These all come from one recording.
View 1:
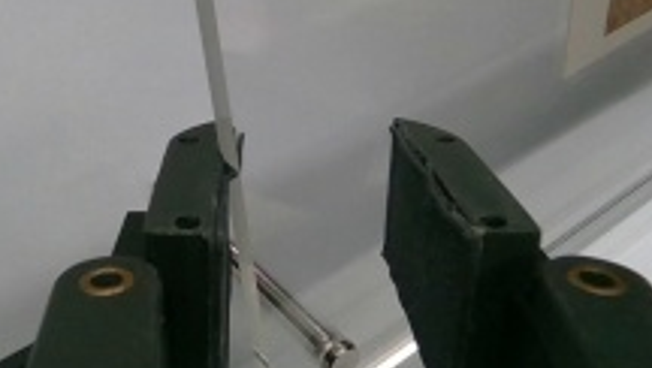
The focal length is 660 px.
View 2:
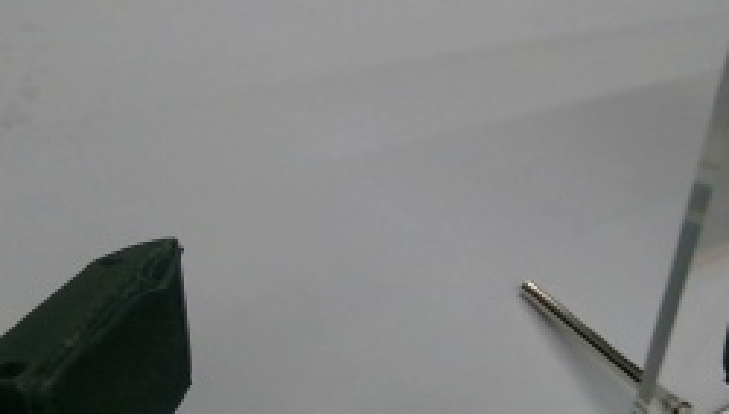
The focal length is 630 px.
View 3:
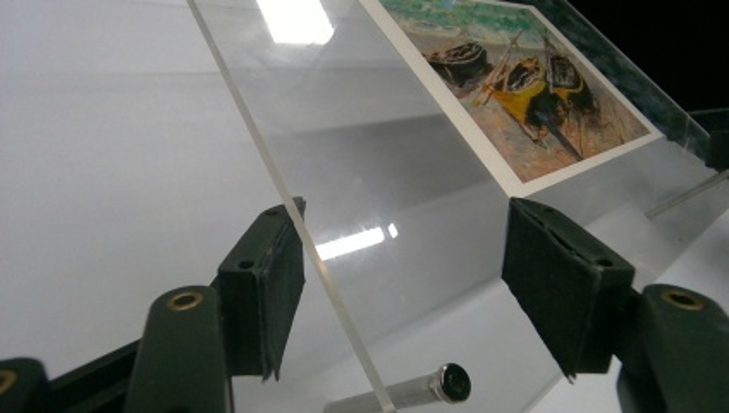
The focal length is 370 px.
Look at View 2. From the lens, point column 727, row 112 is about 12.6 cm away.
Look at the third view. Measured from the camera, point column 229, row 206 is 17.0 cm away.
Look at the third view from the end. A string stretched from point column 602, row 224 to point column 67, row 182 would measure 14.7 cm.
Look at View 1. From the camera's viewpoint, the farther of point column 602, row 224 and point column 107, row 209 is point column 602, row 224.
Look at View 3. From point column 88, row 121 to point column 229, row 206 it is 8.1 cm.
